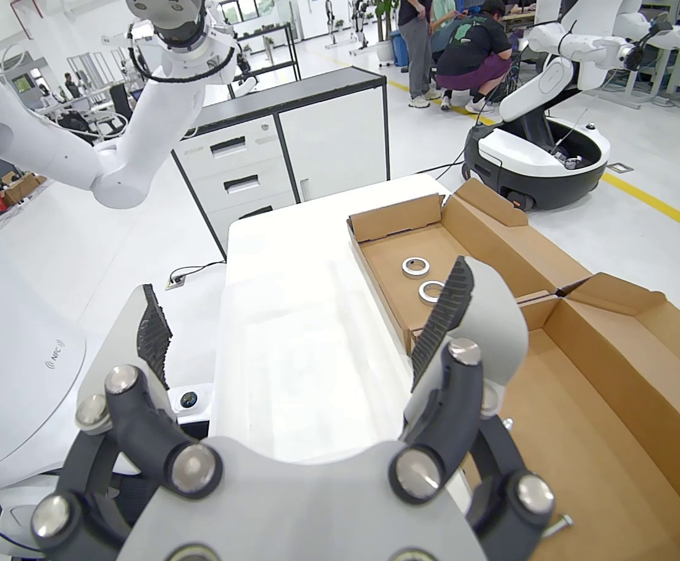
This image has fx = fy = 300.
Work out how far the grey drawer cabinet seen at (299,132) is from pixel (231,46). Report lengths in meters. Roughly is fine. 0.64 m.
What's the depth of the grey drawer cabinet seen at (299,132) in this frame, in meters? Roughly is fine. 0.96 m.
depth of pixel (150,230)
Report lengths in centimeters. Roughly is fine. 222 cm.
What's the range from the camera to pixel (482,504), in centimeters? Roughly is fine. 7 cm.
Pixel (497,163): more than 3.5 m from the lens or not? No.
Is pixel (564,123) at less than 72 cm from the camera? No.
